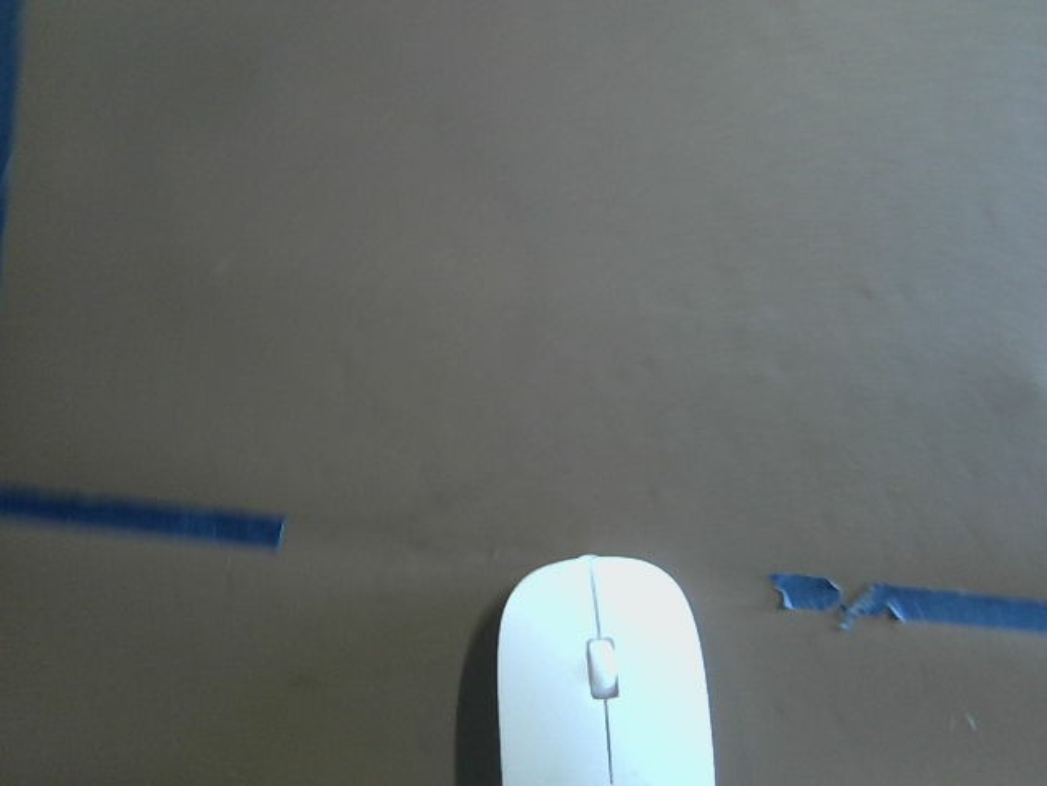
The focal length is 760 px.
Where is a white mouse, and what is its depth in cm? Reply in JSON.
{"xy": [601, 667], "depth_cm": 20.2}
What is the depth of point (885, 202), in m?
0.225
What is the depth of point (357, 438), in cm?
22.0
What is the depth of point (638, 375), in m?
0.223
